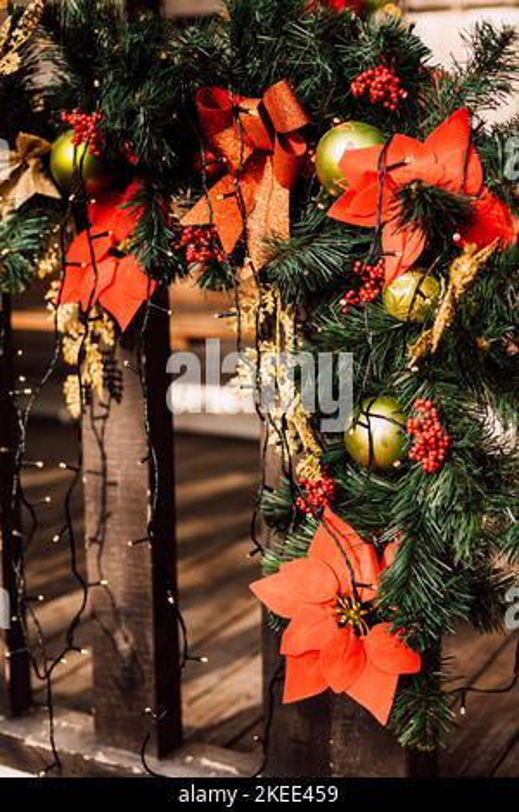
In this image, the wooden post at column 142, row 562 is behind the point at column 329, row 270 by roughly 0.31 m.
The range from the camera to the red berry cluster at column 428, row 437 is 1.61 m.
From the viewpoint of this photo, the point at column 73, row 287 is 1.88 m away.
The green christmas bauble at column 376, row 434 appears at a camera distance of 1.68 m.
